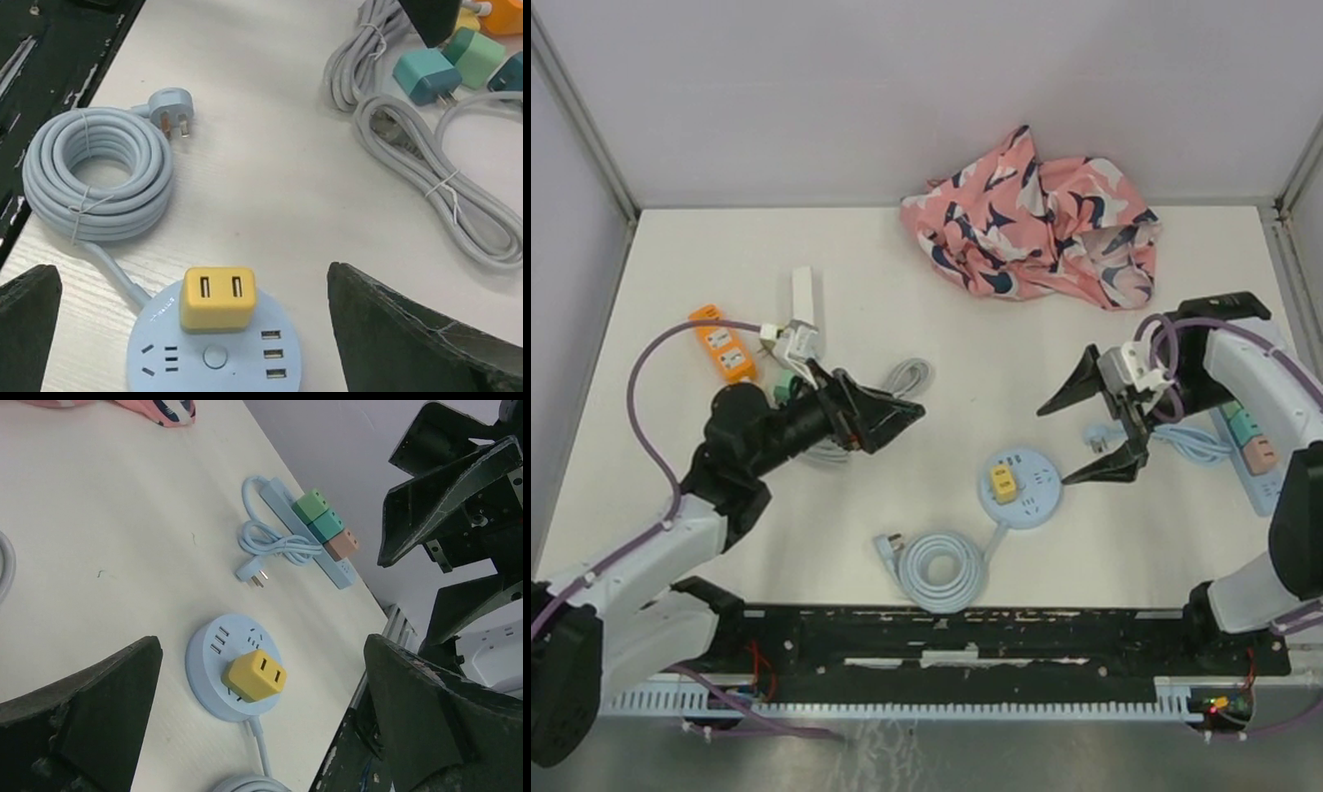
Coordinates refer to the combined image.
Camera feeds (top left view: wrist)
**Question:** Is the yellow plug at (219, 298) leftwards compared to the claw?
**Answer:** No.

